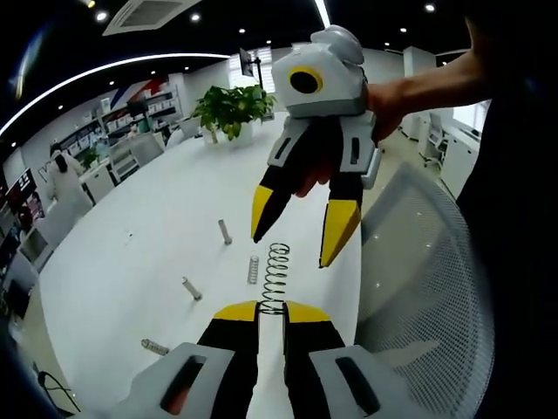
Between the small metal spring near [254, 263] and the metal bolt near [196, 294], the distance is 0.12m.
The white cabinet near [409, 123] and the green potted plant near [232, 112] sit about 4.61m from each other.
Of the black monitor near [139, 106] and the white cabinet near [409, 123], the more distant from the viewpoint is the white cabinet.
